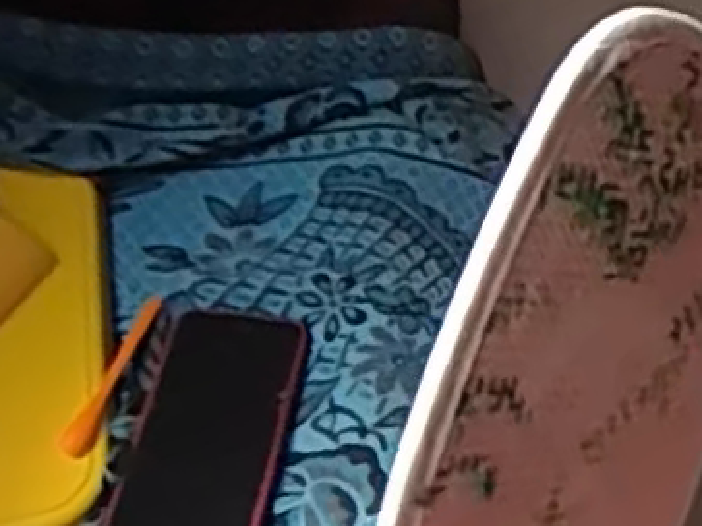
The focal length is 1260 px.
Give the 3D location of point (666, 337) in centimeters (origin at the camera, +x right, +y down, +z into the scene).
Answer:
(5.7, 1.4, 22.4)

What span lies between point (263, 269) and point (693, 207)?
572 mm

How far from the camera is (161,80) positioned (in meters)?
0.86

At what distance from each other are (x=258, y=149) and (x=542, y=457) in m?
0.64

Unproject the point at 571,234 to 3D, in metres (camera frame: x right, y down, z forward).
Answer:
(0.036, -0.004, 0.202)

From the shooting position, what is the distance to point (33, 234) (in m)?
0.81

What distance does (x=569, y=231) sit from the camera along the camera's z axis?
0.20 m

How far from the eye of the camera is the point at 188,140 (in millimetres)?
848

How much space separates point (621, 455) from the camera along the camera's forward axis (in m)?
0.22

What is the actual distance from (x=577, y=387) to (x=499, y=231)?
0.04 metres

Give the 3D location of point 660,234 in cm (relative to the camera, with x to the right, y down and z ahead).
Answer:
(5.4, -0.5, 21.6)

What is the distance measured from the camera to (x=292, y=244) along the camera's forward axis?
79.4cm

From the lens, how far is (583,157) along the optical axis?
199mm

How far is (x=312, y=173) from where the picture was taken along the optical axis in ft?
2.69

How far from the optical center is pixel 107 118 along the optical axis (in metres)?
0.85
